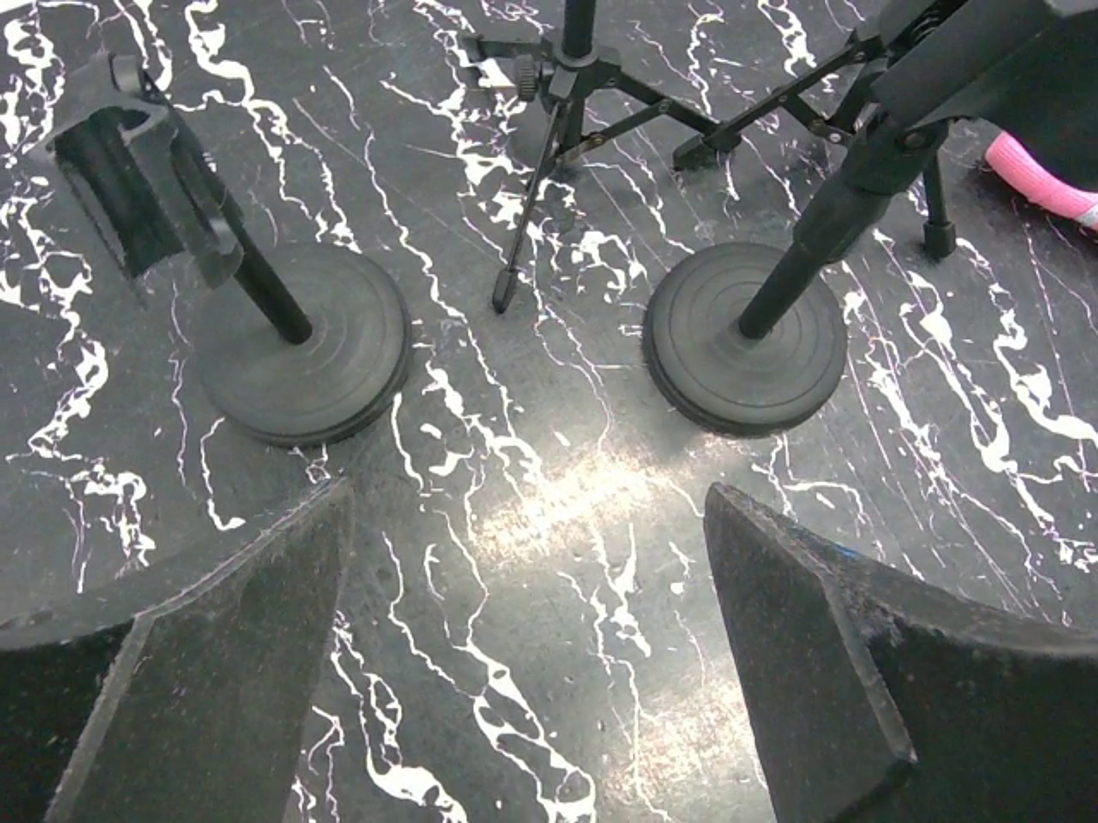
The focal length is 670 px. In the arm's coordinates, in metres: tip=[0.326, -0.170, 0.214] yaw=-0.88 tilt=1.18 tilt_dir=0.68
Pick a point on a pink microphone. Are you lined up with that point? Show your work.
Pink microphone: pixel (1013, 172)
Spot straight below the gripper: (522, 573)
Gap right in the picture ≈ 0.281 m
Gap up in the picture ≈ 0.223 m
Picture right, in the arm's axes = (cos(yaw), sin(yaw)) = (cos(-0.88), sin(-0.88)) = (0.637, -0.771)
Picture up, in the arm's axes = (-sin(yaw), cos(yaw)) = (0.771, 0.637)
Move = gap right × picture right + gap up × picture up = 0.281 × (0.637, -0.771) + 0.223 × (0.771, 0.637) = (0.351, -0.075) m
Target = tip + move = (0.326, -0.170) + (0.351, -0.075) = (0.677, -0.245) m
Distance to move = √(0.351² + (-0.075)²) = 0.359 m
Lined up (within 0.02 m)? 0.359 ≥ 0.02, so no
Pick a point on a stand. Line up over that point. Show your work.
Stand: pixel (302, 350)
Spot straight below the gripper: (522, 573)
Gap right in the picture ≈ -0.115 m
Gap up in the picture ≈ 0.111 m
Picture right, in the arm's axes = (cos(yaw), sin(yaw)) = (cos(-0.88), sin(-0.88)) = (0.637, -0.771)
Picture up, in the arm's axes = (-sin(yaw), cos(yaw)) = (0.771, 0.637)
Move = gap right × picture right + gap up × picture up = -0.115 × (0.637, -0.771) + 0.111 × (0.771, 0.637) = (0.012, 0.159) m
Target = tip + move = (0.326, -0.170) + (0.012, 0.159) = (0.338, -0.011) m
Distance to move = √(0.012² + 0.159²) = 0.159 m
Lined up already (within 0.02 m)? 0.159 ≥ 0.02, so no
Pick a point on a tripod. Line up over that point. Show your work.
Tripod: pixel (561, 67)
Spot straight below the gripper: (522, 573)
Gap right in the picture ≈ 0.016 m
Gap up in the picture ≈ 0.228 m
Picture right, in the arm's axes = (cos(yaw), sin(yaw)) = (cos(-0.88), sin(-0.88)) = (0.637, -0.771)
Picture up, in the arm's axes = (-sin(yaw), cos(yaw)) = (0.771, 0.637)
Move = gap right × picture right + gap up × picture up = 0.016 × (0.637, -0.771) + 0.228 × (0.771, 0.637) = (0.186, 0.133) m
Target = tip + move = (0.326, -0.170) + (0.186, 0.133) = (0.512, -0.037) m
Distance to move = √(0.186² + 0.133²) = 0.229 m
Lined up already (within 0.02 m)? 0.229 ≥ 0.02, so no
